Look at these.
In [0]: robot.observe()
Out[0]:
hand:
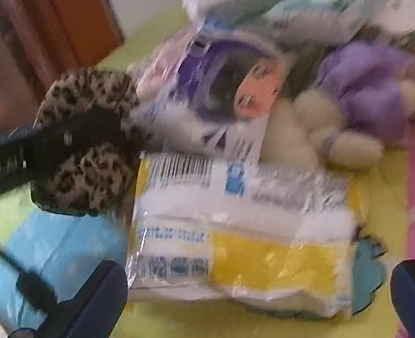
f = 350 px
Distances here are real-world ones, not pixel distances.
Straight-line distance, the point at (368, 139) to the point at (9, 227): 26 cm.
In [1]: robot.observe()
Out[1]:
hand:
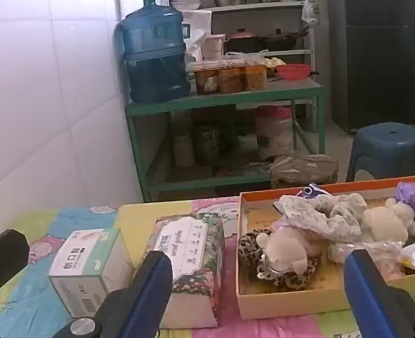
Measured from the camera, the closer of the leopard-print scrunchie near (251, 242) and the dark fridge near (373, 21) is the leopard-print scrunchie.
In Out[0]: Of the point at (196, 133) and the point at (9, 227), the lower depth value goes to the point at (196, 133).
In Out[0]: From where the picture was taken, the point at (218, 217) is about 15 cm away.
